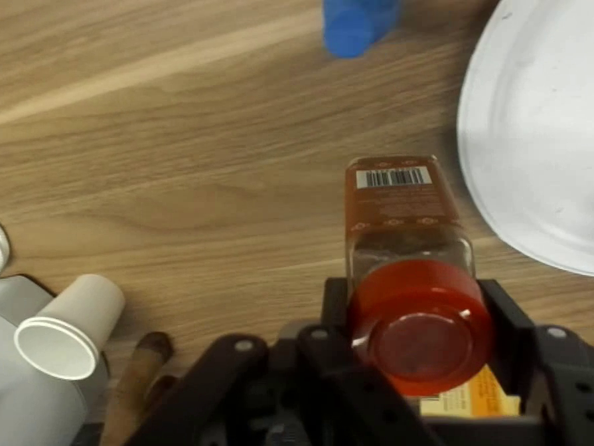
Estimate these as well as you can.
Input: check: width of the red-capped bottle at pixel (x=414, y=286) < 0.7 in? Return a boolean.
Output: False
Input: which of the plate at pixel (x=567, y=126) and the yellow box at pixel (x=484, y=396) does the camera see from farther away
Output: The yellow box.
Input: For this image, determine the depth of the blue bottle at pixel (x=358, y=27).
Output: About 6.3 in.
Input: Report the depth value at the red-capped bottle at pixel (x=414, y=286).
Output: About 5.3 in.
